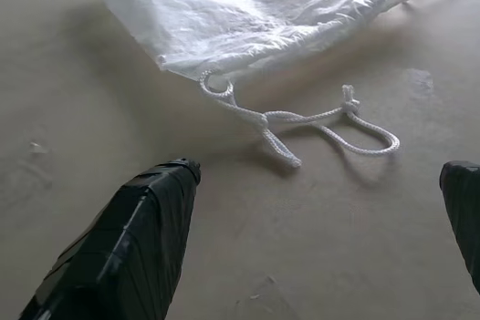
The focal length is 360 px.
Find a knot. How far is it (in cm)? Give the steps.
Location: (349, 106)
Opposite edges: (350, 112), (351, 85)
Size in the image = √((351 - 350)² + (112 - 85)²) = 27 px
True size ≈ 1.6 cm
Depth = focal length × true size / size in the image = 360 × 1.6 / 27 = 21.3 cm
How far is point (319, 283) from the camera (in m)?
0.132
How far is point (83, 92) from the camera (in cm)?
21.7
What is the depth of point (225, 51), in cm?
19.5
